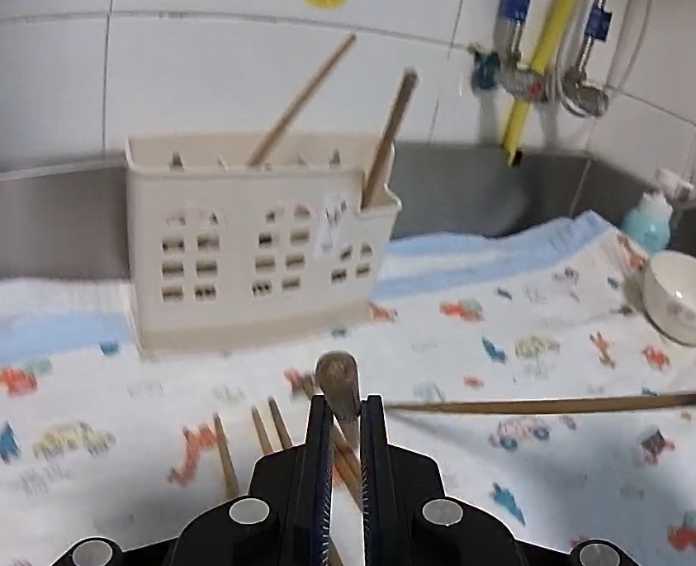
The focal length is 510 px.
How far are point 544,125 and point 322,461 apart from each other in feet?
2.078

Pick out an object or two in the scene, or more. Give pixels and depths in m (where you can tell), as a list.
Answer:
- cream utensil holder (257, 252): 0.328 m
- chopstick (335, 380)
- white bowl (690, 297)

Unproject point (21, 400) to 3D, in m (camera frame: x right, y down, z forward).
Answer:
(-0.212, 0.076, 0.276)

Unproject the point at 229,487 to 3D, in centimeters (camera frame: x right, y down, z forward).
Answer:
(-6.6, 11.4, 26.4)

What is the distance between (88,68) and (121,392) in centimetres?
23.2

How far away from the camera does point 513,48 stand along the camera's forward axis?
47.2 centimetres

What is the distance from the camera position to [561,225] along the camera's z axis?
61.4 cm

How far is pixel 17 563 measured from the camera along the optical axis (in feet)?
0.620

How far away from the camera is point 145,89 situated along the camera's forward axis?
349 mm

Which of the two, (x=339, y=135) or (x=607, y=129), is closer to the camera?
(x=339, y=135)

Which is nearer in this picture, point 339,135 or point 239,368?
point 239,368

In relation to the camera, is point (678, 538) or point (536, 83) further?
point (536, 83)

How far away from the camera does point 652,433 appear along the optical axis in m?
0.359

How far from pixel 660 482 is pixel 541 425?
4.32 inches

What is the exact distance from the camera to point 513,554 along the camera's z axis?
6.7cm

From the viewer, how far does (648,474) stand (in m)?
0.319

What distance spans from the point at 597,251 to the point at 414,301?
27.5 cm

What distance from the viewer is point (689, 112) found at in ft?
1.792
